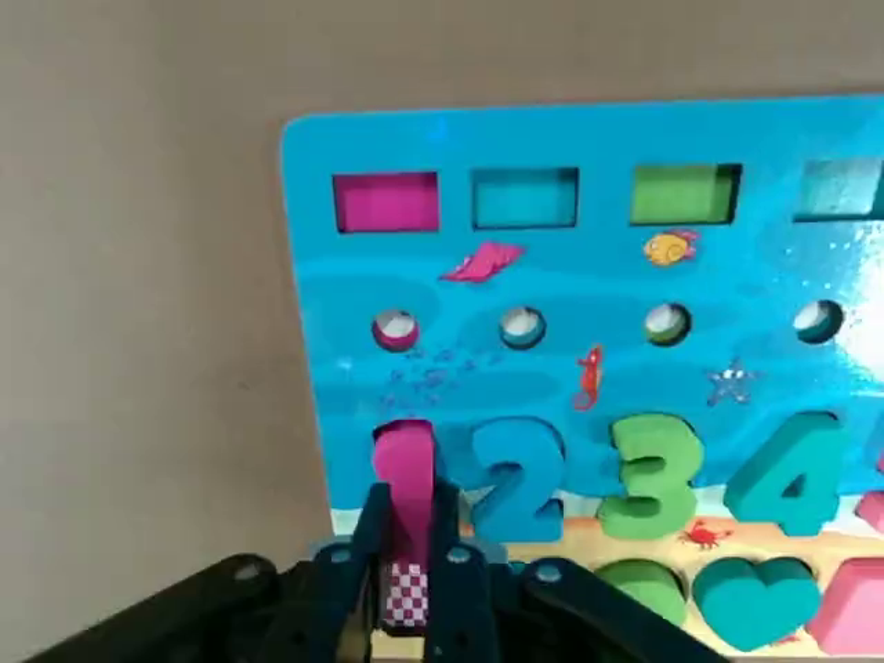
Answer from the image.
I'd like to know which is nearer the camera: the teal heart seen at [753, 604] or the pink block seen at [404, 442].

pink block

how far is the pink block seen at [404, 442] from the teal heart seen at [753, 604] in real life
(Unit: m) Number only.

0.121

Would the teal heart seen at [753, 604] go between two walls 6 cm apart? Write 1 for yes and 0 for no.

1

